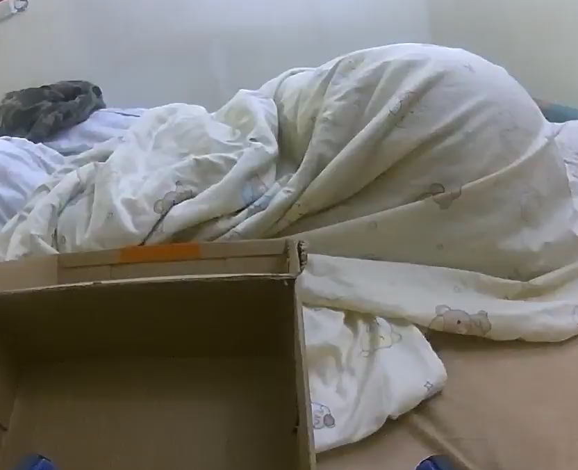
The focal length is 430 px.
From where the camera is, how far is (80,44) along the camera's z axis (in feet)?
4.969

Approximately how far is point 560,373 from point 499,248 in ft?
0.574

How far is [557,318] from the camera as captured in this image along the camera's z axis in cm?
43.3

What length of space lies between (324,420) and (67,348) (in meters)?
0.252

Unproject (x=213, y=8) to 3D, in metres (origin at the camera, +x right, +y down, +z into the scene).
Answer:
(-0.275, -0.967, 1.600)

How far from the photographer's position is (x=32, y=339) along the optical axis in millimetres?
345

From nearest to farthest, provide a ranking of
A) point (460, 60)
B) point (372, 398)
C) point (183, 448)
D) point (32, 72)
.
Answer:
point (183, 448) → point (372, 398) → point (460, 60) → point (32, 72)

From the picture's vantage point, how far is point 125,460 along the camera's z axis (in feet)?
0.988

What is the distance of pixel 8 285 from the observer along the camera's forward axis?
14.48 inches

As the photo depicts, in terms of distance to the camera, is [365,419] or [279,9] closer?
[365,419]

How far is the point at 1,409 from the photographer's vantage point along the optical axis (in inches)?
12.10

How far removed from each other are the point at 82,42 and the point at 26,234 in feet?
4.552

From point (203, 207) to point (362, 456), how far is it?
34.5 centimetres

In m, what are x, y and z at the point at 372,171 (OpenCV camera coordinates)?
(0.103, -0.082, 0.527)

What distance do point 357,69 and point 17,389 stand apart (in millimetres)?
580

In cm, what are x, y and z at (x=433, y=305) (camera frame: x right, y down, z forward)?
(15.8, 7.0, 44.4)

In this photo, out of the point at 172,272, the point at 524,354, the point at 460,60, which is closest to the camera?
the point at 524,354

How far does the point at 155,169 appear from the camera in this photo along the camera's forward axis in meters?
0.581

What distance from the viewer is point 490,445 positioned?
313 millimetres

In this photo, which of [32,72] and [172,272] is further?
[32,72]

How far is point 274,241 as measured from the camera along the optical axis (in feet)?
1.673

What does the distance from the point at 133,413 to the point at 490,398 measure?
0.341 metres

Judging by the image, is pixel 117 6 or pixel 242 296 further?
pixel 117 6
